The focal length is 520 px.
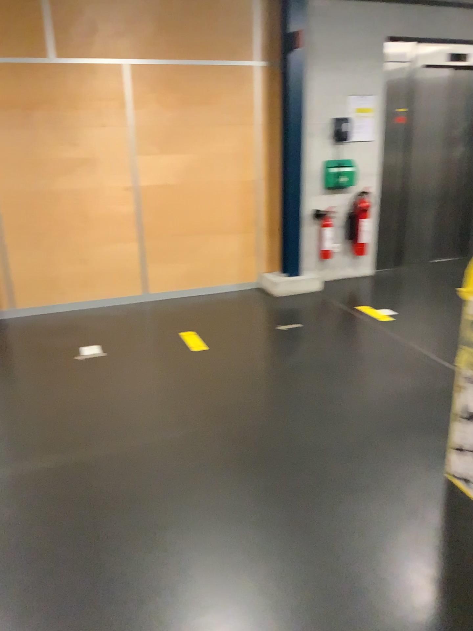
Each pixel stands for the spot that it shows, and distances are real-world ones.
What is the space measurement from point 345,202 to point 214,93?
5.03 feet

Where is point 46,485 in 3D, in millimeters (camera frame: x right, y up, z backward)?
(-836, -784, -2322)

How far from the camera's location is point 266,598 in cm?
172

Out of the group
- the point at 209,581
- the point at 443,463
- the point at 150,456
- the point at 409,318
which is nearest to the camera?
the point at 209,581

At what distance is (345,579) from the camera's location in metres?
1.79

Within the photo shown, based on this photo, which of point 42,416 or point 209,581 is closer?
point 209,581

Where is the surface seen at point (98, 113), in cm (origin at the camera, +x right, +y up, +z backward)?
(-114, 163, -438)

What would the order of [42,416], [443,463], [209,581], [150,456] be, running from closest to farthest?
[209,581] → [443,463] → [150,456] → [42,416]

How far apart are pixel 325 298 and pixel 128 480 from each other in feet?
9.53

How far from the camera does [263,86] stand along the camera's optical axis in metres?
4.65

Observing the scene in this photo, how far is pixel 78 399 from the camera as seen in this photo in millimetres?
3094

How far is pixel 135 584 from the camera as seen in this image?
5.88 feet

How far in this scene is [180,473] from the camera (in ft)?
7.84

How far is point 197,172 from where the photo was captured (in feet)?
15.6

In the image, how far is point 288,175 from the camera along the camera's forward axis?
4867mm

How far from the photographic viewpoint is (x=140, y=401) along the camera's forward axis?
3.06 m

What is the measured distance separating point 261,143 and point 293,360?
7.28ft

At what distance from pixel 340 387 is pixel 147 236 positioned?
2438 mm

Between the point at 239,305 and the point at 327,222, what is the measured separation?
1.17 metres

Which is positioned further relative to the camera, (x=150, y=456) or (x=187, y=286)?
(x=187, y=286)

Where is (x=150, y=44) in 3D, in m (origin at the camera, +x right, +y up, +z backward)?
(-0.71, 2.21, -4.38)

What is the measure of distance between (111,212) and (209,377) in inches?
80.1

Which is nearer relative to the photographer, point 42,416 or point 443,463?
point 443,463
